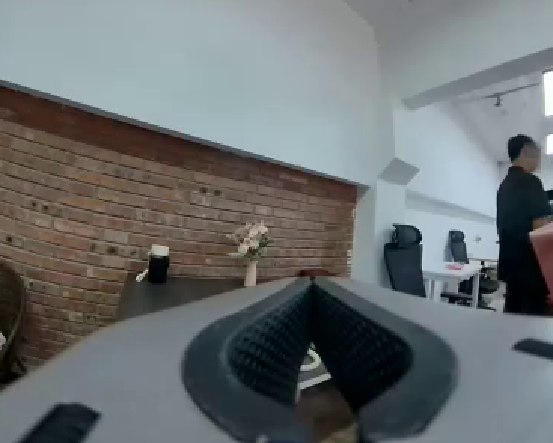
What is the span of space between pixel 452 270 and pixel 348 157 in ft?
4.882

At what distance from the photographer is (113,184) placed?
956 mm

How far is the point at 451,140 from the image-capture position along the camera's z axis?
249.2 centimetres

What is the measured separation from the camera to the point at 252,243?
1062 mm

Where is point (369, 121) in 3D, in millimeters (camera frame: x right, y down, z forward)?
(739, -778, 1568)

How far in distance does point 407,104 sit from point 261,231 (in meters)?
1.541

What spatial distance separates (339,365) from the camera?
0.094 meters

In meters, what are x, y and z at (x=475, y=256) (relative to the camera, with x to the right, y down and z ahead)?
(3.473, 0.842, 3.244)

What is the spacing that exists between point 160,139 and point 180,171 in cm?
18.6

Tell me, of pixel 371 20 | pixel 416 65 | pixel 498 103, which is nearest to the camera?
pixel 416 65

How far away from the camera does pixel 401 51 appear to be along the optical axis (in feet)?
4.543

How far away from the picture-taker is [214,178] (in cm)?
118.7

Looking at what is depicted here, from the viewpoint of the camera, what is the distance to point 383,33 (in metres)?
1.531

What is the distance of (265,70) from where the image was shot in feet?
3.647

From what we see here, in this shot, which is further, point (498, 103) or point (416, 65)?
point (498, 103)

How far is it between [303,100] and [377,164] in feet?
2.434

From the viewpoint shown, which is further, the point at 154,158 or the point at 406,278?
the point at 406,278

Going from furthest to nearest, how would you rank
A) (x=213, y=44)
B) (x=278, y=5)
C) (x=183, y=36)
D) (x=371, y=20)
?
1. (x=371, y=20)
2. (x=278, y=5)
3. (x=213, y=44)
4. (x=183, y=36)

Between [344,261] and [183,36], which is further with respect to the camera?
[344,261]

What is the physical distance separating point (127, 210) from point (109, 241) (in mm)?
167

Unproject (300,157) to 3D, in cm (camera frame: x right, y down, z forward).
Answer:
(13.6, -36.8, 126.9)

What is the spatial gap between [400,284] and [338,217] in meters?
0.637

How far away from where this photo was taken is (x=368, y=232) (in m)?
1.599
